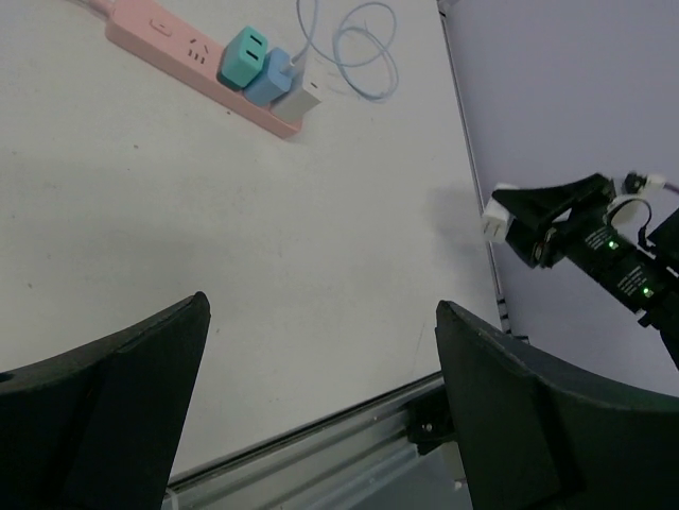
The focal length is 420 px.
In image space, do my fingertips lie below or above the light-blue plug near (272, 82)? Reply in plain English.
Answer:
The fingertips appear below the light-blue plug near (272, 82) in the photo.
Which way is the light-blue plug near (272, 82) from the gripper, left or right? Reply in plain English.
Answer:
With the gripper as reference, the light-blue plug near (272, 82) sits to the left.
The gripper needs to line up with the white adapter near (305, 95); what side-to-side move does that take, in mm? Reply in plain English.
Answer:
The left/right gap between the gripper fingers and the white adapter near (305, 95) measures 31 mm to the left.
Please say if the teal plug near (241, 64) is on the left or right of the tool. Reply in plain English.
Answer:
With respect to the fingers, the teal plug near (241, 64) is located on the left.
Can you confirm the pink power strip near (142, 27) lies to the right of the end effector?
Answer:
nope
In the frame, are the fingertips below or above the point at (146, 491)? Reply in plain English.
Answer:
In the frame, the fingertips are above the point at (146, 491).
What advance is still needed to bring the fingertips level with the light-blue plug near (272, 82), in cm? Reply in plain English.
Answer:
Along the tool axis, the light-blue plug near (272, 82) sits beyond the tool tip by 29.7 cm.
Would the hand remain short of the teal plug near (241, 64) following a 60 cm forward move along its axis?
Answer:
nope
